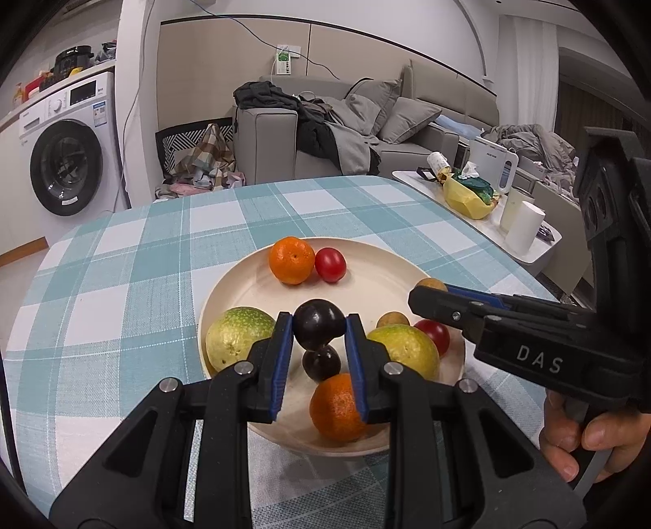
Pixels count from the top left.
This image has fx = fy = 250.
- Would the red tomato near (330, 265) lead if the red tomato near (330, 265) and the white cup got reeled in toward the camera together?
- Yes
- To guide a person at the camera from the white cup to the red tomato near (330, 265), do I say go left or right?
- Left
- From the camera's view, is the claim 'the dark plum is not left of the white cup' mistaken?
- Yes
- After spinning the image half a turn, is the yellow bag near (468, 200) on the right-hand side?
- No
